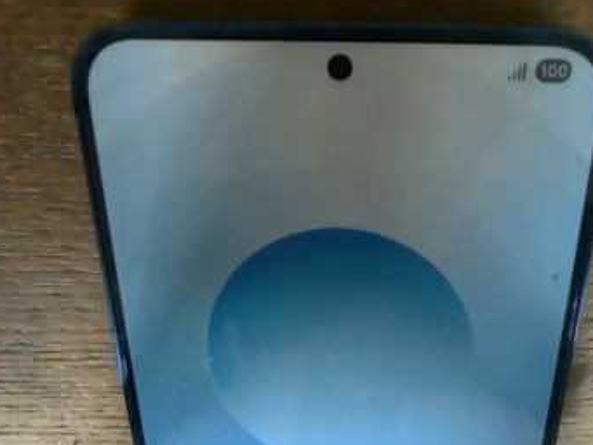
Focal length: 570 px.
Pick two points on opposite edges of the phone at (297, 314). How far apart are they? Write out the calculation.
Real span: about 7.8 cm
Edge pixels: (112, 314), (581, 314)
Span in the image = 581 - 112 = 469 px
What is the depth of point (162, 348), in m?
0.10
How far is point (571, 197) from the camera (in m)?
0.08
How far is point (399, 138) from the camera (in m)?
0.08
